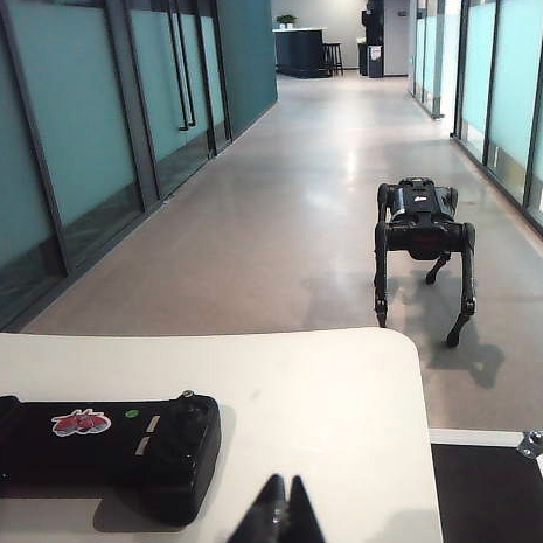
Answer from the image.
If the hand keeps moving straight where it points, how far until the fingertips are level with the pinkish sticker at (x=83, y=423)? The approach depth from the fingertips to the pinkish sticker at (x=83, y=423) is about 24.0 centimetres.
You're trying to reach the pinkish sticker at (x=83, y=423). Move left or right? In the photo, the pinkish sticker at (x=83, y=423) is found to the left of the gripper.
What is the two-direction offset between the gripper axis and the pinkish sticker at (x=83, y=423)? The alignment correction needed for the pinkish sticker at (x=83, y=423) in the gripper's own frame is 20.0 centimetres left and 24.5 centimetres down.
